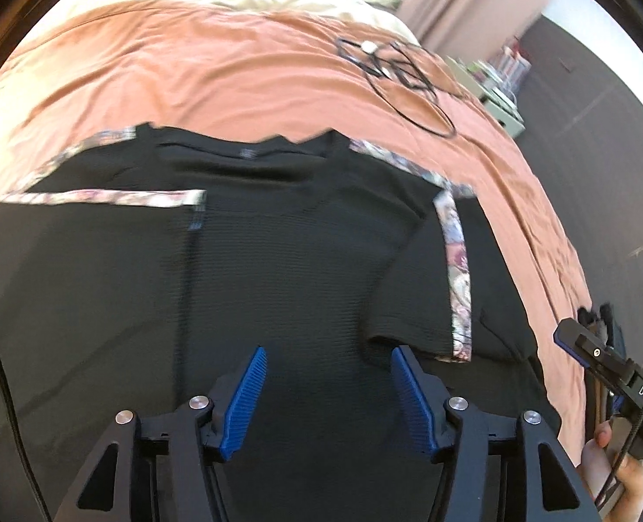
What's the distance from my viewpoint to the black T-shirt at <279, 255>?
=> about 6.6 inches
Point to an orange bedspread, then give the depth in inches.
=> <218, 77>, 9.6 inches
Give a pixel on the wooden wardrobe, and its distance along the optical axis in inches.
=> I can't spot any wooden wardrobe.
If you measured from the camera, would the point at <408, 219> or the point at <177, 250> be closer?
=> the point at <177, 250>
